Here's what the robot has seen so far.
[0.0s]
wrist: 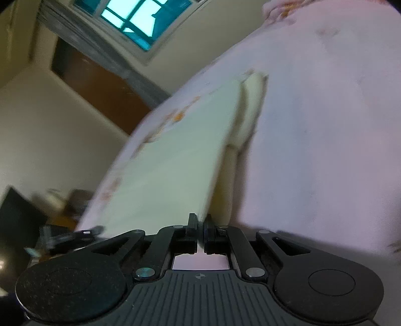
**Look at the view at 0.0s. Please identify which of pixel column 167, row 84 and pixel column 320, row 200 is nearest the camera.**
Pixel column 320, row 200

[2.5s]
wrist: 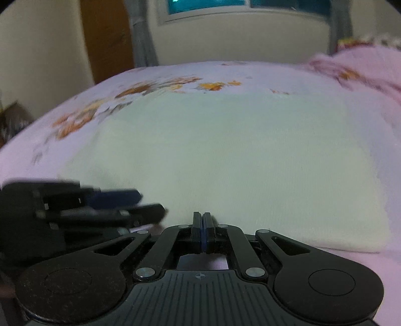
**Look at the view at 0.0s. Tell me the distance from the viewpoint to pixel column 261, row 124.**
18.0 centimeters

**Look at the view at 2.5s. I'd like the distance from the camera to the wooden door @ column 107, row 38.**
156.1 centimeters

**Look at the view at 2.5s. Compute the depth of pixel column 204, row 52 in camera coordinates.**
145.7 centimeters

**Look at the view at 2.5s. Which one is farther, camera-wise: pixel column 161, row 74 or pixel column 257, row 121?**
Pixel column 161, row 74

